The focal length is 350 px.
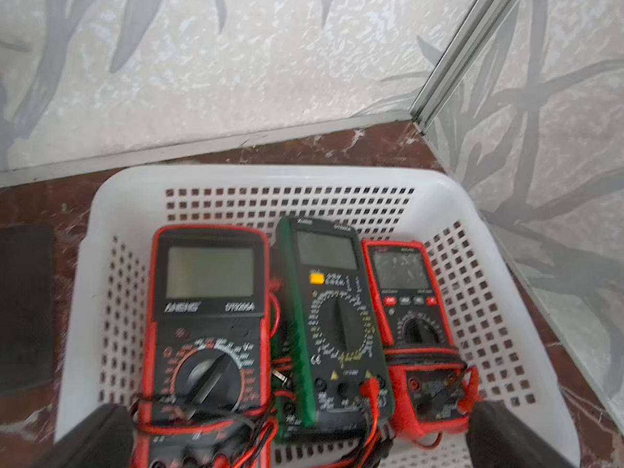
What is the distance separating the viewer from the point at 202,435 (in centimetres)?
23.0

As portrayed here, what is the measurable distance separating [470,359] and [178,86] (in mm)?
411

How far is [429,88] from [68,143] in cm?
53.0

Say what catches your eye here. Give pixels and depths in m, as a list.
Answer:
- red meter [205, 344]: 0.245 m
- basket [288, 176]: 0.321 m

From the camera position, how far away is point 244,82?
1.404 feet

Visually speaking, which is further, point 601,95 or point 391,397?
point 601,95

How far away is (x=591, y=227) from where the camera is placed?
1.530ft

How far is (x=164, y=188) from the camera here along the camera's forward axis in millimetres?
289

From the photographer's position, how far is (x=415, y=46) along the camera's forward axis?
51.5 centimetres

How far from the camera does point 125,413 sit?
0.094m

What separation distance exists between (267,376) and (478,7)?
521 mm

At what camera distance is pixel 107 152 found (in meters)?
0.414

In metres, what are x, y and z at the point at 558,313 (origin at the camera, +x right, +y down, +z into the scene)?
(0.354, 0.106, 0.527)

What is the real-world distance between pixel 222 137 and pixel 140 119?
0.111 m

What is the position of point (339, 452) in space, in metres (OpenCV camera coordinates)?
(0.024, 0.181, 0.321)

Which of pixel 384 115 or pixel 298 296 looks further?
pixel 384 115

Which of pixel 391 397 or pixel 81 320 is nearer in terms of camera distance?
pixel 81 320

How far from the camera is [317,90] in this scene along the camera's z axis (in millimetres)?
498
